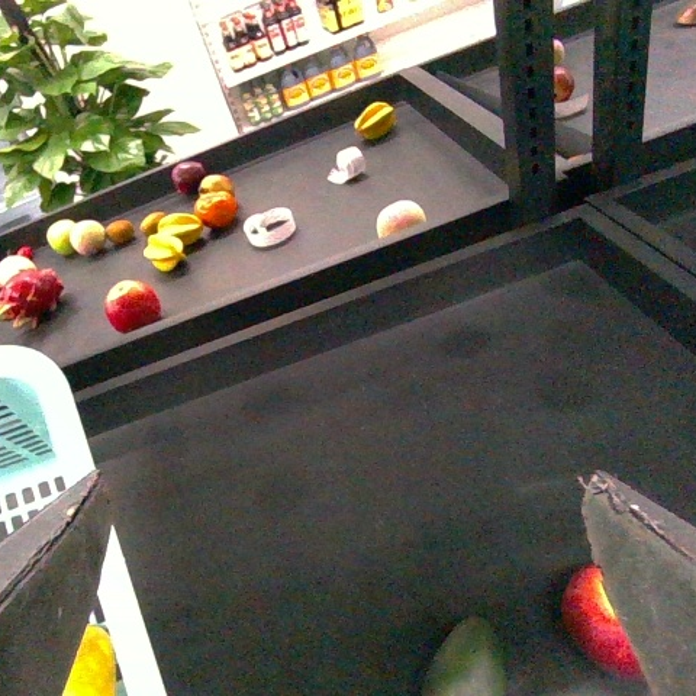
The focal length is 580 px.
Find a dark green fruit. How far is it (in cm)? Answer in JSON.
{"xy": [464, 664], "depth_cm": 42.3}
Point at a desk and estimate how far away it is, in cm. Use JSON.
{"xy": [399, 376], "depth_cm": 73.0}
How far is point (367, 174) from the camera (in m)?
1.17
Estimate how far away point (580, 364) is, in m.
0.66
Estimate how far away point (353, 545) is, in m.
0.58
